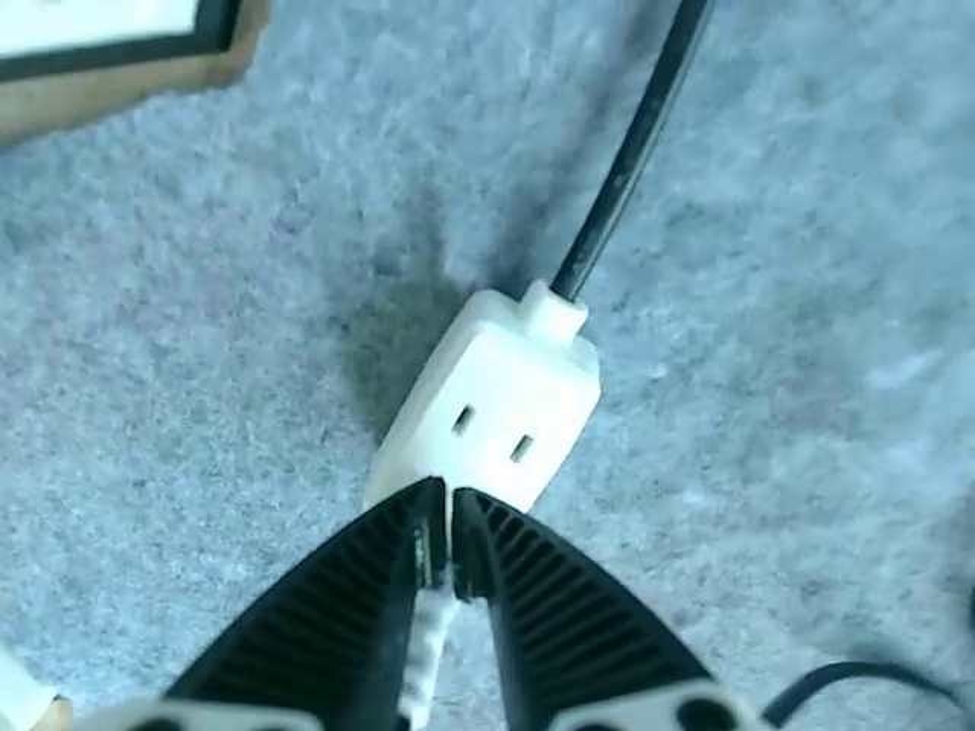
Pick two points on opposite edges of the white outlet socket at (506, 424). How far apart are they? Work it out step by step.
Actual size ~ 3.2 cm
Opposite edges: (419, 374), (564, 458)
Apparent size = sqrt((564 - 419)**2 + (458 - 374)**2) = 168 px
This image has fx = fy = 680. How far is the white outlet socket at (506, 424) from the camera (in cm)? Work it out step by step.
Depth = focal length * actual size / apparent size = 680 * 3.2 / 168 = 13.0 cm
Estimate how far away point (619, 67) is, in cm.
11.8
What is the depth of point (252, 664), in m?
0.083
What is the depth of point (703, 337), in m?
0.138
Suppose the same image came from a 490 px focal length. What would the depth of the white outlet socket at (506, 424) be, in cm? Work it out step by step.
Depth = focal length * actual size / apparent size = 490 * 3.2 / 168 = 9.3 cm
